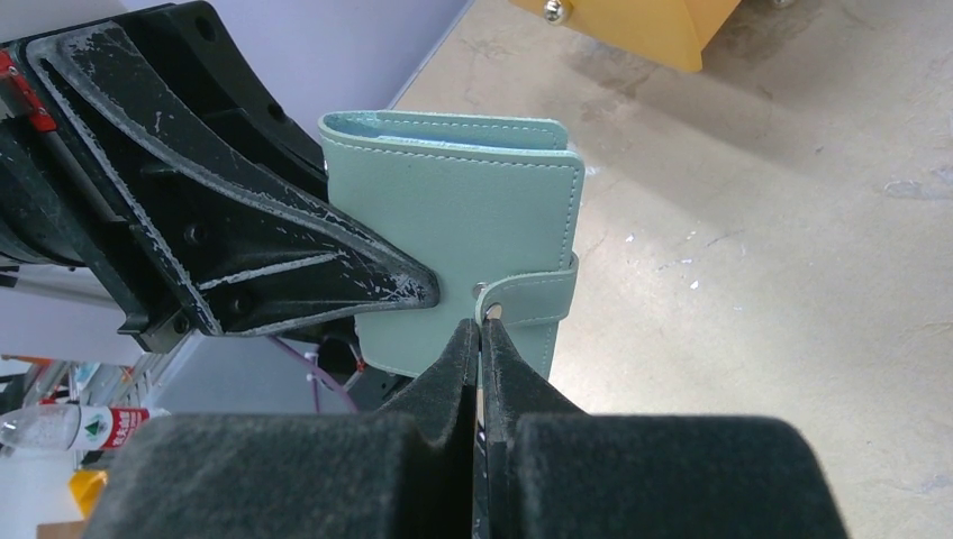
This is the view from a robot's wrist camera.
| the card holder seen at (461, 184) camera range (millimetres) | 141 |
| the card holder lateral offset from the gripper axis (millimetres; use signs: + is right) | -5 |
